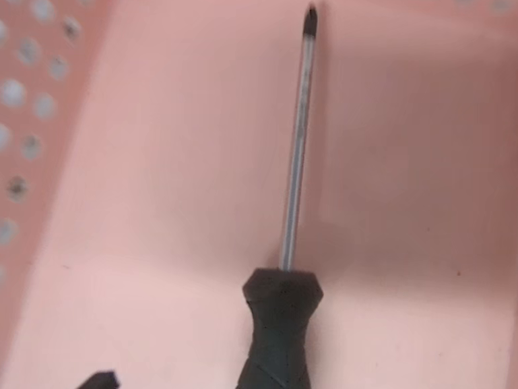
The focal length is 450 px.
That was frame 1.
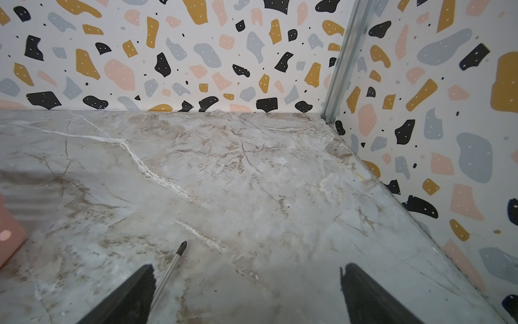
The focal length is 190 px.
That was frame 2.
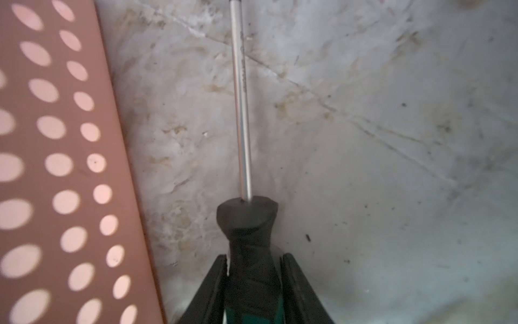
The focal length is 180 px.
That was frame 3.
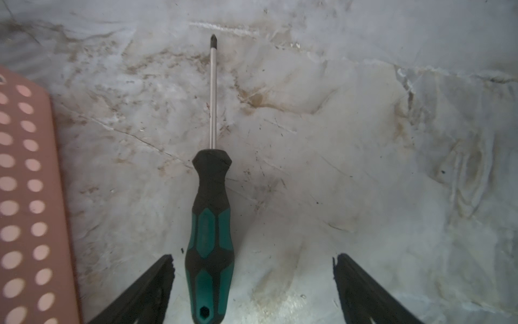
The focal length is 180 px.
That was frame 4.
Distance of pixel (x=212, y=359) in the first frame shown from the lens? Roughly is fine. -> 0.19 m
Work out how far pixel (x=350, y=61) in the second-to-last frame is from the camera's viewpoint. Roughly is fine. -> 0.09 m
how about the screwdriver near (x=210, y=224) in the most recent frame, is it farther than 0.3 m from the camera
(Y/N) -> N
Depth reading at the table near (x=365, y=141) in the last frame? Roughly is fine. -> 0.15 m
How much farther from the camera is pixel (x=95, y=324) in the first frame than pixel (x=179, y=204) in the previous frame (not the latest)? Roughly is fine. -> 0.09 m
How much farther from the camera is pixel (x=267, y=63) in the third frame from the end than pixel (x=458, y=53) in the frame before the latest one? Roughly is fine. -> 0.35 m
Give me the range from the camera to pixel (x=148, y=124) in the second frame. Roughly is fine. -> 0.36 m
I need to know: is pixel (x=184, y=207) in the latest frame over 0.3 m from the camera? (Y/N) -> N
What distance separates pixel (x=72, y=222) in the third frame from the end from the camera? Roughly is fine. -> 0.20 m
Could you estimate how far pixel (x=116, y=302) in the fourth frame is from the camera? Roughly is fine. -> 0.06 m
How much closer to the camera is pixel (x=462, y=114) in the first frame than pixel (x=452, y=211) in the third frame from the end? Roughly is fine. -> 0.10 m
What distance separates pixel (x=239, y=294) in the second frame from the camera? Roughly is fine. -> 0.17 m
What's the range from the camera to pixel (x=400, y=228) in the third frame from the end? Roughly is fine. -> 0.25 m
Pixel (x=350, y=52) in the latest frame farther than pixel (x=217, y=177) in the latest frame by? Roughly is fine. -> 0.04 m
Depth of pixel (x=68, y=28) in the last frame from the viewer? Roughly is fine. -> 0.18 m
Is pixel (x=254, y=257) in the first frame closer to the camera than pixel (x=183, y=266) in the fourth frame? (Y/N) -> N
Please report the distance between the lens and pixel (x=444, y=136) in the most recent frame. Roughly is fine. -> 0.15 m
